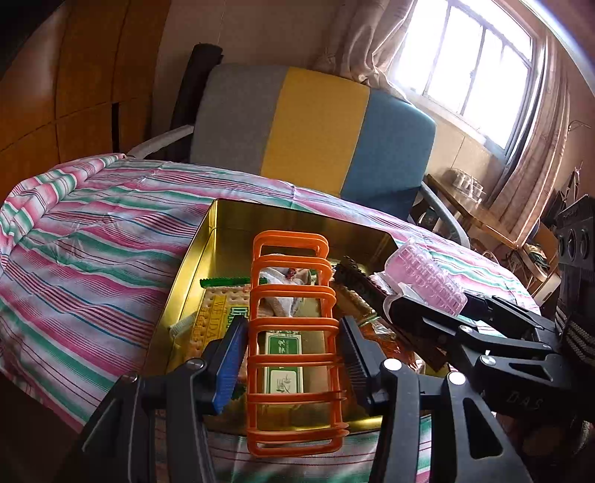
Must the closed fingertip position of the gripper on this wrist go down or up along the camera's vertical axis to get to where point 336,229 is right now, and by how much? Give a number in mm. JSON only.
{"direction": "up", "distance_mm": 80}

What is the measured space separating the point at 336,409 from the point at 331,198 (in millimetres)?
449

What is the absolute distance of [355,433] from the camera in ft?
0.508

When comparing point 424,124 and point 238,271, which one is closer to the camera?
point 238,271

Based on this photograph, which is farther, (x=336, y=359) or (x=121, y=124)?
(x=121, y=124)

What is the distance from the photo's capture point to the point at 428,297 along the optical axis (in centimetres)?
12.5

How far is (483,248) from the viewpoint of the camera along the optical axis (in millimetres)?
927

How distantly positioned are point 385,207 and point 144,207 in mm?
983

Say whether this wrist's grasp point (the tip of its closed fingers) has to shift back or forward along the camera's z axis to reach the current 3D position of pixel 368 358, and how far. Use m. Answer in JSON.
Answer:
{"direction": "back", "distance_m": 0.047}

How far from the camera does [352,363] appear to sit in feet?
0.293

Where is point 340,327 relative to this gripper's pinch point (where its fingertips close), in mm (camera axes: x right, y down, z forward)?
(25, 1, -15)

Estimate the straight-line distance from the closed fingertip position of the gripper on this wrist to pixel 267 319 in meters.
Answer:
0.020

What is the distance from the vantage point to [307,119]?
0.840m

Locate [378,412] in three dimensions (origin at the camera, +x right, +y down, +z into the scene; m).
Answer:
(0.031, 0.055, 0.064)

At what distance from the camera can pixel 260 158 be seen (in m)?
0.941

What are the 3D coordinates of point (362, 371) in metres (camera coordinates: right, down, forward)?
(0.027, 0.043, 0.077)

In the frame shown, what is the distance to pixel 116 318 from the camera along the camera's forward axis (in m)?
0.185

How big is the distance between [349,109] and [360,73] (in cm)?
22.8

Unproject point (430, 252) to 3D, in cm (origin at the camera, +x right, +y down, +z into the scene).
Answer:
(30.9, -1.5, 44.4)

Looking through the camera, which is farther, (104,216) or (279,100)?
(279,100)

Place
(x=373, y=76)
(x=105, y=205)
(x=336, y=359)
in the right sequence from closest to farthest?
(x=336, y=359), (x=105, y=205), (x=373, y=76)

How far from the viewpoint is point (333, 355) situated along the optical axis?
110 millimetres

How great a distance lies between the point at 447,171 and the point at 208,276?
5.029 feet

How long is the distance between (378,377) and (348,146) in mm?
991

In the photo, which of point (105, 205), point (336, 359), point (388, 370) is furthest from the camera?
point (105, 205)

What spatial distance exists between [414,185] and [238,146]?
2.739 ft

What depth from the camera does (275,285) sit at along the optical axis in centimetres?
12.8
